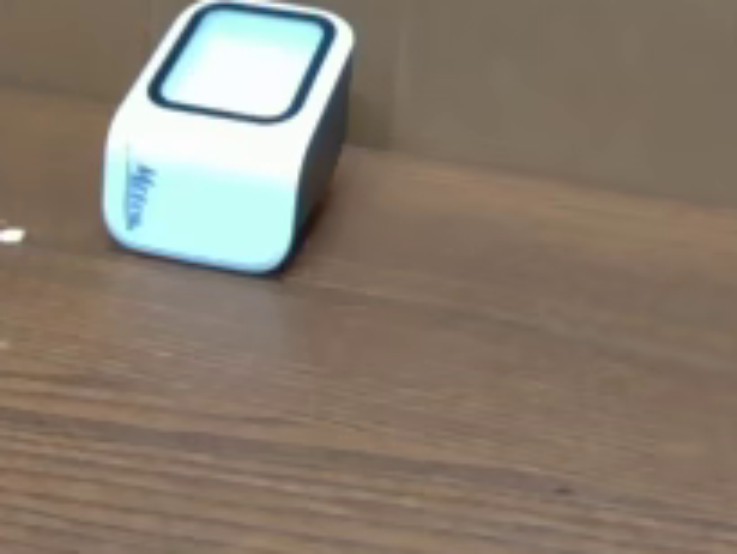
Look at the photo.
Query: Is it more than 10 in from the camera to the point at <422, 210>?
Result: Yes
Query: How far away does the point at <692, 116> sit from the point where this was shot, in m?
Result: 0.609
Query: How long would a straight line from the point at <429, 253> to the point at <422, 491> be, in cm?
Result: 17.5
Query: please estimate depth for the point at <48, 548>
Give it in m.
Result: 0.368
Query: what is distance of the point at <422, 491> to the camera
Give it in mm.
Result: 403
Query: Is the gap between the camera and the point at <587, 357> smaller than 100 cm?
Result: Yes
